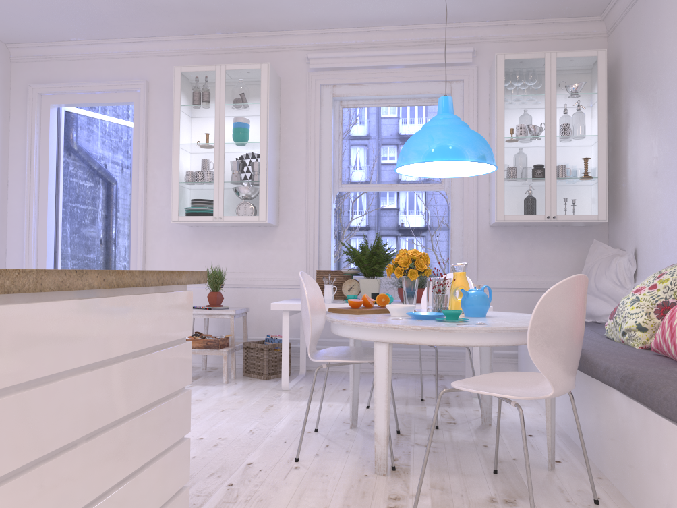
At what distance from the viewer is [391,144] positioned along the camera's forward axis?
17.3 ft

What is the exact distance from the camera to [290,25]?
16.7ft

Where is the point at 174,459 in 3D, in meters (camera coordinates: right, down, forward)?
(-0.50, 0.62, 1.81)

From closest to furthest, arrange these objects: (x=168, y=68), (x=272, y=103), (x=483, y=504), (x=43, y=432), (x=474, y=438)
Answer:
(x=43, y=432)
(x=483, y=504)
(x=474, y=438)
(x=272, y=103)
(x=168, y=68)

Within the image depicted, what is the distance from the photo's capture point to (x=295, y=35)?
522 cm

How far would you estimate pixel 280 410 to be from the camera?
3618mm

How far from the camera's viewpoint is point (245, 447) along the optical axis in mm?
2852

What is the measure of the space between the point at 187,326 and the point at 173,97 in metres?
3.56

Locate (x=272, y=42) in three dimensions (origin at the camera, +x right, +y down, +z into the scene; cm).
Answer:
(-58, -186, 528)

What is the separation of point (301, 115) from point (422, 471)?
12.3 feet

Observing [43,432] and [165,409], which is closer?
[43,432]

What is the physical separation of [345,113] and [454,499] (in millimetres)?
3805

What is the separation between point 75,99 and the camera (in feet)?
18.3

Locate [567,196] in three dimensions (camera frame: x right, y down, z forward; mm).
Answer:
(1733, -434, 4532)

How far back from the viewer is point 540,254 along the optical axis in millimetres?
4926

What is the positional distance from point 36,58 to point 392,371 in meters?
4.35

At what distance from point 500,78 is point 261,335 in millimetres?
2885

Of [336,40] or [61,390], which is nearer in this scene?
[61,390]

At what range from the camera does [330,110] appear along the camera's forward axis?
17.2ft

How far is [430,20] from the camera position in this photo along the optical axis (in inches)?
195

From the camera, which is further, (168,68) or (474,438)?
(168,68)

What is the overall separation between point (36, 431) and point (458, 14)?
461 centimetres

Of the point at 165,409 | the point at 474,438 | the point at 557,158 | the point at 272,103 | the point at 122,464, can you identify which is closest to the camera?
the point at 122,464
